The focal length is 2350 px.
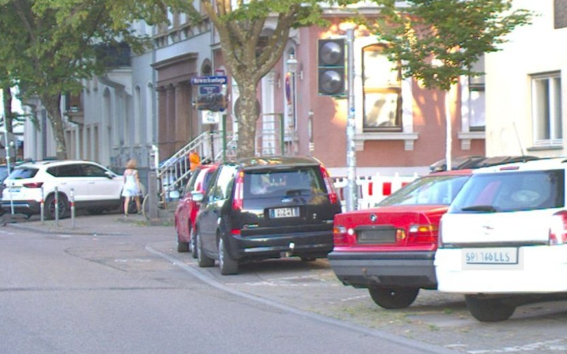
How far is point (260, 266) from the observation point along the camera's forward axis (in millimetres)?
31744

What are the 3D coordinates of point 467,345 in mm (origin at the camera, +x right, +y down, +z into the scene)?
(1550, 1416, 19818)

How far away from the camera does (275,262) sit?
106 ft

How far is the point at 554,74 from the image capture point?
39.9 meters

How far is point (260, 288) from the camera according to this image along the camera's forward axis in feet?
95.2

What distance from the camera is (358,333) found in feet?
71.2

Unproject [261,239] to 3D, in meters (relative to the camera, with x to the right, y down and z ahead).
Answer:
(-0.30, 0.85, 31.69)

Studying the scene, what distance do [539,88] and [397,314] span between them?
692 inches

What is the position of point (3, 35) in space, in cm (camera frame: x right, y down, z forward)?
(-798, -399, 6684)

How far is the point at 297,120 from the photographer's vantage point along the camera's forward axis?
5372cm

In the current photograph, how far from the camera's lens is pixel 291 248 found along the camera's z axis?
31.6 metres

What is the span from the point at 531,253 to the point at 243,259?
12.0 meters

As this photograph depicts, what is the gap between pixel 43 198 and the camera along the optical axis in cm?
6495

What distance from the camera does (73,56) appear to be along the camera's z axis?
68.4m
